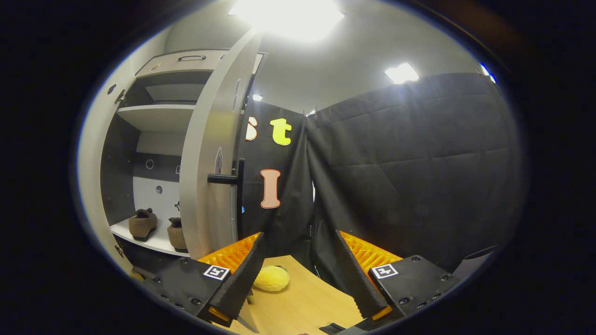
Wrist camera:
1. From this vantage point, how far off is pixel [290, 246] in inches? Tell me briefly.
The camera sees pixel [290, 246] at a depth of 41.6 inches.
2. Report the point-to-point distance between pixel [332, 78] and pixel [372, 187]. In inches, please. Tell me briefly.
Measured point to point, pixel [332, 78] and pixel [372, 187] are 51.2 inches apart.
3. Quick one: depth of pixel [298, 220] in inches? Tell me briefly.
From where the picture was taken, pixel [298, 220] is about 43.8 inches away.
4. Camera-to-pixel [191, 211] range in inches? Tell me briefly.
The estimated depth of pixel [191, 211] from the camera is 3.9 inches.
